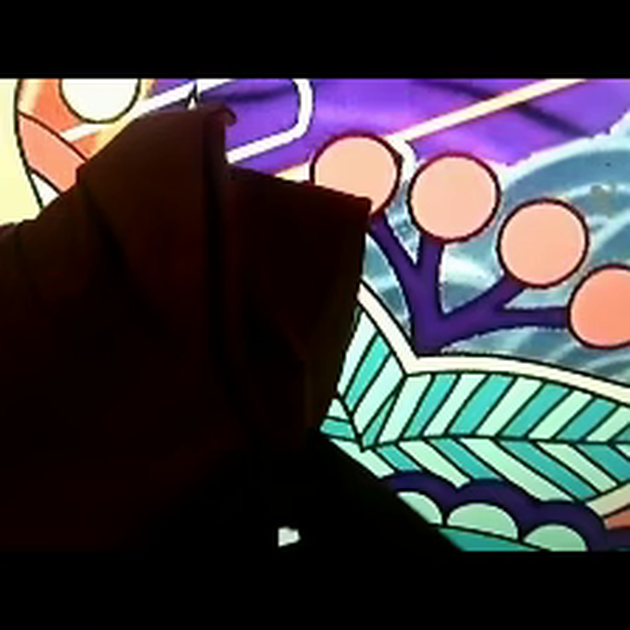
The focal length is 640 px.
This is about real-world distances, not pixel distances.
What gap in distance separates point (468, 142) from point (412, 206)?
0.092 feet

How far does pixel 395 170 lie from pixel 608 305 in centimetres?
9.2

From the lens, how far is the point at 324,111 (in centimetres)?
22.5

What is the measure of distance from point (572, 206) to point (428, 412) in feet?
0.299

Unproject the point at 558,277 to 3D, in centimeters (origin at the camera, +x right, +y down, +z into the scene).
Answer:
(10.2, -2.7, 23.4)

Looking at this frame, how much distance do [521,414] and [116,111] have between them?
19.0 centimetres

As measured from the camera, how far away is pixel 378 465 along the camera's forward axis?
0.266 m

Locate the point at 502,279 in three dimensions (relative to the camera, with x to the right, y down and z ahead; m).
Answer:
(0.083, -0.026, 0.237)

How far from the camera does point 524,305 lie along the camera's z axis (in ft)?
0.783

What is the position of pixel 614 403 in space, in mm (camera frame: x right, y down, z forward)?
(129, 20, 246)

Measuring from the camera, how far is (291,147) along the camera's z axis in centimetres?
23.1

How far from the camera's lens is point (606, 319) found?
0.237 m

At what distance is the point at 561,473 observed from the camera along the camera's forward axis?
0.258 m

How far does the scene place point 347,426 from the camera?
10.33 inches

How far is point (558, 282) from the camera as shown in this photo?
0.235 meters

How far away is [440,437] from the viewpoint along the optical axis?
0.259m

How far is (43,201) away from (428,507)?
0.648 ft
